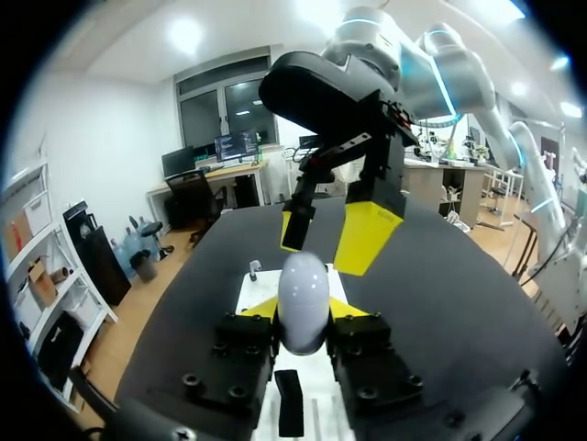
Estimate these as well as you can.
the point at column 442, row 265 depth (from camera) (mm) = 279
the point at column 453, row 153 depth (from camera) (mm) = 1250
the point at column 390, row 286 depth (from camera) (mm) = 266
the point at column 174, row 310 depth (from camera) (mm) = 252
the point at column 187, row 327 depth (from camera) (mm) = 222
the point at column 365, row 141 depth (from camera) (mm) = 136
